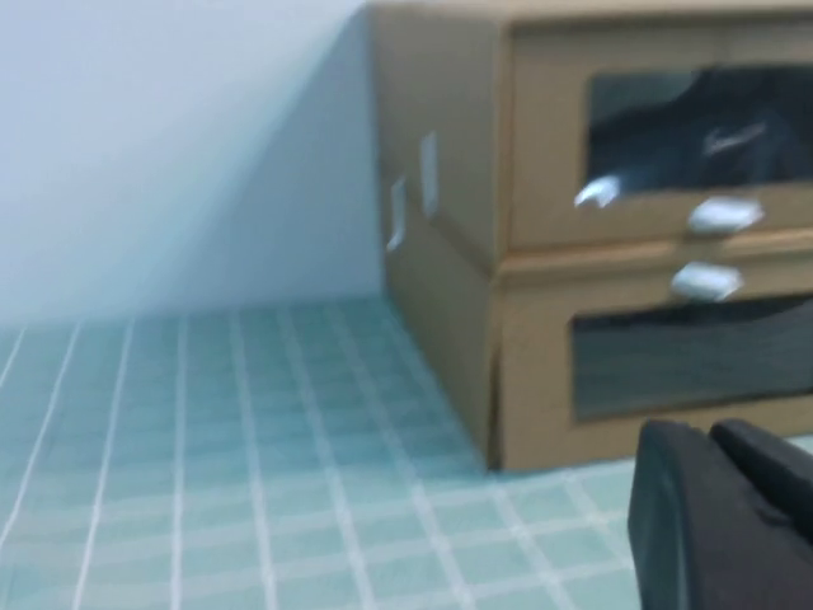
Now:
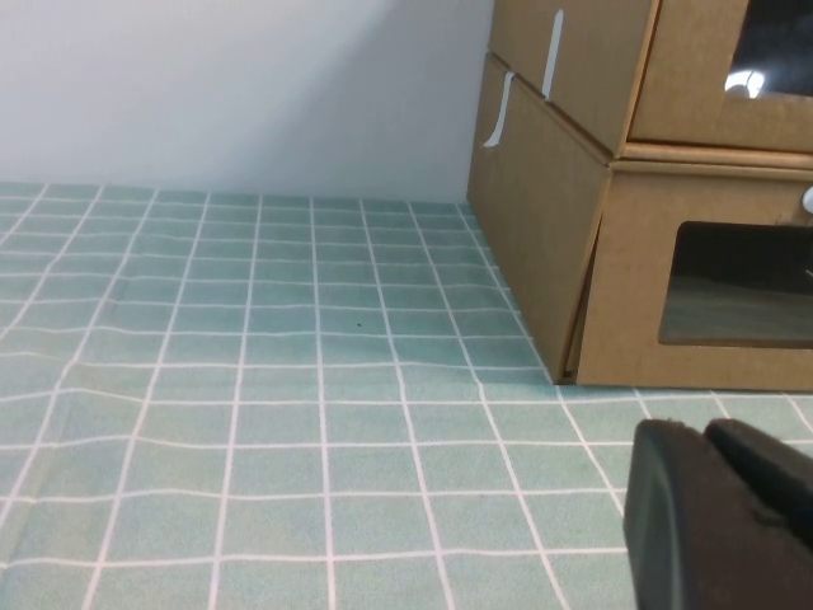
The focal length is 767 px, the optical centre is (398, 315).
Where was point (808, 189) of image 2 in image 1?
[675, 275]
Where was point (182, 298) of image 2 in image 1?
[113, 438]
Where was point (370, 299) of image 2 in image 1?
[299, 409]
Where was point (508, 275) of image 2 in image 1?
[427, 366]
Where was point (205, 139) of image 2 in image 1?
[120, 269]
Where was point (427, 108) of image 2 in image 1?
[332, 214]
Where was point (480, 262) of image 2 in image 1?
[402, 352]
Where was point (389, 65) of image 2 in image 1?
[290, 180]
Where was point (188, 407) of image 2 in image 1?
[130, 556]
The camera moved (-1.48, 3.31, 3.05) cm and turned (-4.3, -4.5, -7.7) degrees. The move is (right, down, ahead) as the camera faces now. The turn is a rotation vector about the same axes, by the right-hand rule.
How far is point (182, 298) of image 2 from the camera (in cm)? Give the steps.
Match in image 1: (113, 438)
Lens distortion: small
Corrected for the turn = (113, 438) rotated by (4.3, 4.5, 7.7) degrees = (172, 343)
Parallax in y = 343 − 298 = 45 px
Pixels from centre = 343 − 315 = 28 px
Depth = (focal length × move down − pixels from centre × move ahead) ÷ parallax = (767 × 3.31 − 28 × 3.05) ÷ 45 = (2538.77 − 85.4) ÷ 45 = 2453.37 ÷ 45 = 54.5 cm
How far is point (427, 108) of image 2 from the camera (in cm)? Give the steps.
Match in image 1: (332, 214)
Lens distortion: small
Corrected for the turn = (332, 214) rotated by (4.3, 4.5, 7.7) degrees = (410, 151)
Parallax in y = 151 − 108 = 43 px
Pixels from centre = 151 − 315 = -164 px
Depth = (focal length × move down − pixels from centre × move ahead) ÷ parallax = (767 × 3.31 − (-164) × 3.05) ÷ 43 = (2538.77 − (-500.2)) ÷ 43 = 3038.97 ÷ 43 = 70.7 cm
